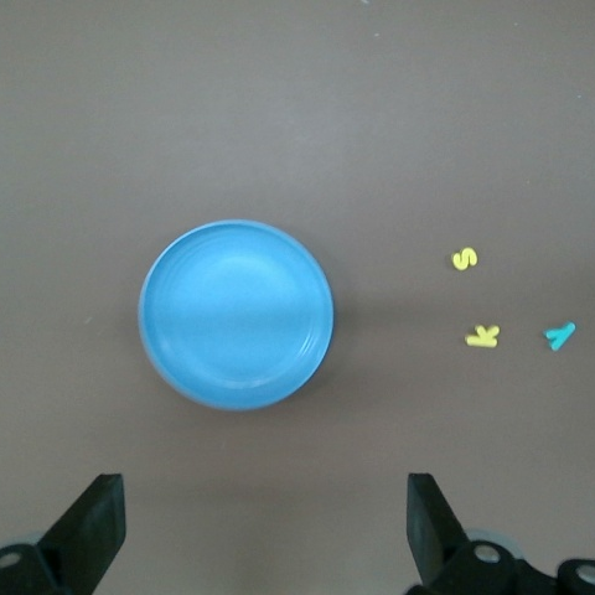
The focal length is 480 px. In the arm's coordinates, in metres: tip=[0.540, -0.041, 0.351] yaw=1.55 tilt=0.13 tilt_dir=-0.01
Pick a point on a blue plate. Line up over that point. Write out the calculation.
Blue plate: at (237, 298)
Where the gripper would land: (286, 291)
Gap right in the image ~ -0.052 m
Gap up in the image ~ -0.006 m
Image right, in the arm's axes = (cos(yaw), sin(yaw)) = (cos(1.55), sin(1.55)) = (0.021, 1.000)
Image up, in the arm's axes = (-sin(yaw), cos(yaw)) = (-1.000, 0.021)
Move = gap right * image right + gap up * image up = -0.052 * (0.021, 1.000) + (-0.006) * (-1.000, 0.021) = (0.005, -0.052) m
Goal = tip + move = (0.540, -0.041) + (0.005, -0.052) = (0.545, -0.093) m
Length of the move = sqrt(0.005**2 + (-0.052)**2) = 0.052 m
Lined up to begin with (within 0.02 m)? 0.052 >= 0.02, so no
